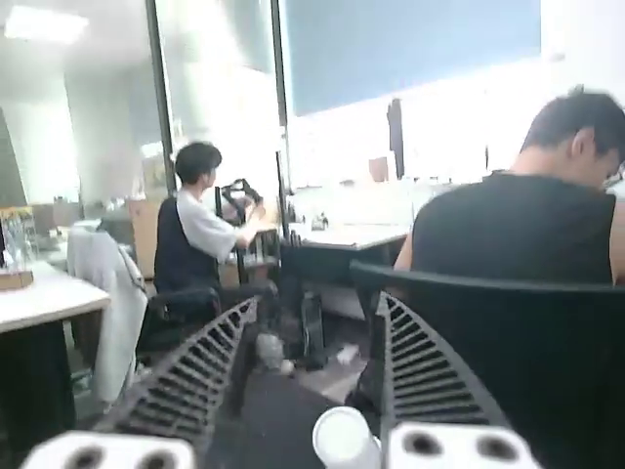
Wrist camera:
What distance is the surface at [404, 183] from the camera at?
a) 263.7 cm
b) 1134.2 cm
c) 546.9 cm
a
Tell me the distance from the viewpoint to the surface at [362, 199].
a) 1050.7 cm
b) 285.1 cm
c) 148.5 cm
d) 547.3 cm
b
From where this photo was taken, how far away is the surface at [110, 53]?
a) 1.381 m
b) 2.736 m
b
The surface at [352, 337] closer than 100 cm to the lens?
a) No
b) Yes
a
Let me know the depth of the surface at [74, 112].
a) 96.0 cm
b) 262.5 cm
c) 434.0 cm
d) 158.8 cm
b
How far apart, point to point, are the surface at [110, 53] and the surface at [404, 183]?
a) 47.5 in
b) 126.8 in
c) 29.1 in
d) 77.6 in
d
